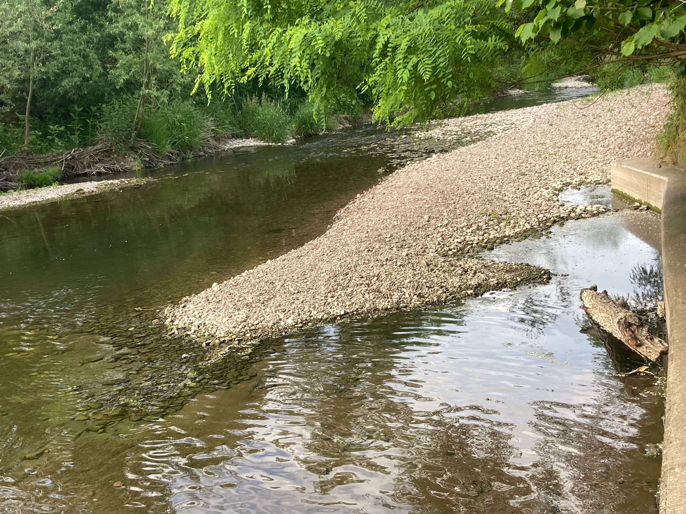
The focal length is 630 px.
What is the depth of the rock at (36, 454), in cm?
553.9
